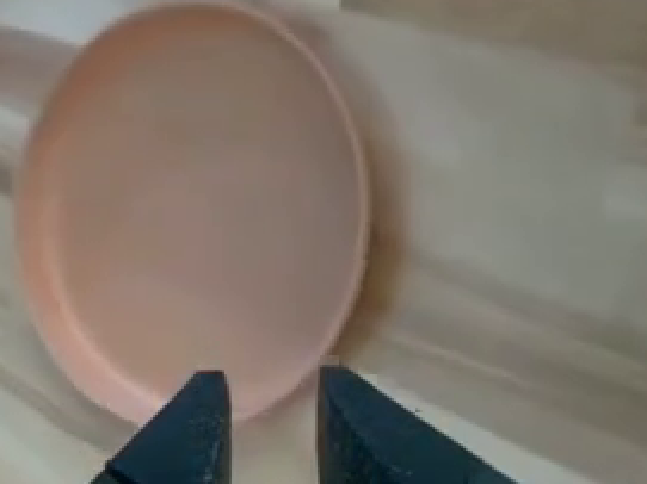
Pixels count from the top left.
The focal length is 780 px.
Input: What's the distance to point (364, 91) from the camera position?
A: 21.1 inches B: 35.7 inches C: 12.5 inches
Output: C
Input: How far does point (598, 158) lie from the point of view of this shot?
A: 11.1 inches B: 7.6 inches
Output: A
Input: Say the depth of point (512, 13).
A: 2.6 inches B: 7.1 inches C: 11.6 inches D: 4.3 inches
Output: C
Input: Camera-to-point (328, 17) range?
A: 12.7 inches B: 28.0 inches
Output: A
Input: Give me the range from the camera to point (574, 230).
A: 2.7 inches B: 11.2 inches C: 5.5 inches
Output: B
